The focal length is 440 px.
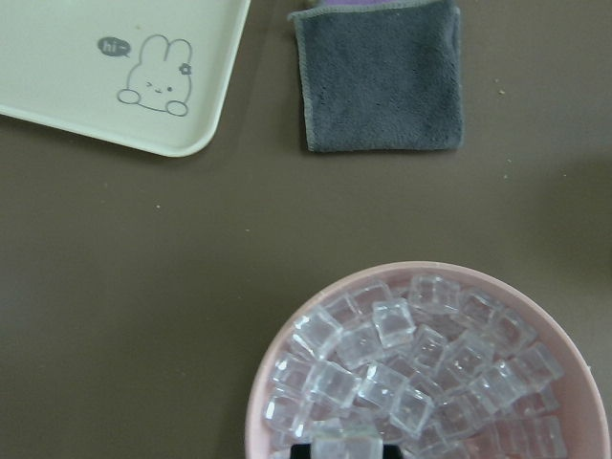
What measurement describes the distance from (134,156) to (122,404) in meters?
0.20

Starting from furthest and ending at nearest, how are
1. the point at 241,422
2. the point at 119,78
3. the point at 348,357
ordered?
the point at 119,78 > the point at 241,422 > the point at 348,357

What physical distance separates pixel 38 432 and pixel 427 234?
344mm

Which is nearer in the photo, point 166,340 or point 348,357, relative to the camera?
point 348,357

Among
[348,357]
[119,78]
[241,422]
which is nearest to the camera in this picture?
[348,357]

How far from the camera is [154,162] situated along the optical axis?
14.19 inches

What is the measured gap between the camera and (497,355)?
27.2cm

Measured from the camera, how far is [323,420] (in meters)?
0.28

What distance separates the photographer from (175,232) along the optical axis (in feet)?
1.17

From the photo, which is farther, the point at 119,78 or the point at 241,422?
the point at 119,78

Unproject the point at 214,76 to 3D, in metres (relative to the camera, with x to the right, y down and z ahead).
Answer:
(-0.076, -0.125, 0.362)

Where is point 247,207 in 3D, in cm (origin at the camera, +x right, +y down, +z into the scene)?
(-4.8, -1.7, 35.5)

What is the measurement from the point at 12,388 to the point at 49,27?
0.980 ft

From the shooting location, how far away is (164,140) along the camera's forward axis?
14.17 inches

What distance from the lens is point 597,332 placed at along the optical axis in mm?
338

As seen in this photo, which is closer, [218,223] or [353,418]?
[353,418]

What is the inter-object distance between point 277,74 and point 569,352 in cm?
28.5

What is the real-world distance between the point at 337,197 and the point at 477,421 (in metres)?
0.18

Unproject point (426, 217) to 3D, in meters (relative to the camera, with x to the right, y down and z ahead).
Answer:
(0.094, -0.008, 0.350)

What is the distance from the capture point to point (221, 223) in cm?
35.5

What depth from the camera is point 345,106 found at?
0.35 m

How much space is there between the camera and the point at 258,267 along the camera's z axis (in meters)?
0.35
